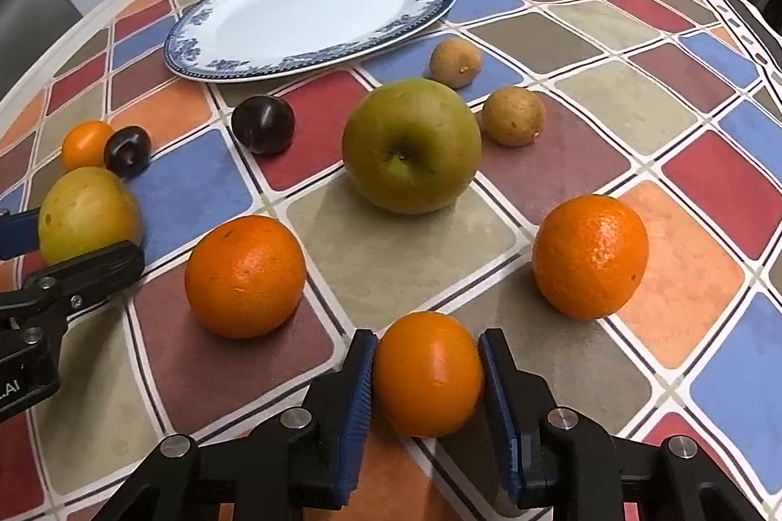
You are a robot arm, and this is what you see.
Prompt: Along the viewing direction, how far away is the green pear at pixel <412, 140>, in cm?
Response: 12.8 centimetres

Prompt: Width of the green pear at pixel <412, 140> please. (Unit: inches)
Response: 1.9 inches

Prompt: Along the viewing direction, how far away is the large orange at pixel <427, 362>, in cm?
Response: 9.7 centimetres

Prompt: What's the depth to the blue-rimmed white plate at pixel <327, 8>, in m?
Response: 0.261 metres

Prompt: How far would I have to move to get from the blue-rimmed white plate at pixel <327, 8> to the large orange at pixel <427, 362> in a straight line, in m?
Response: 0.265 metres

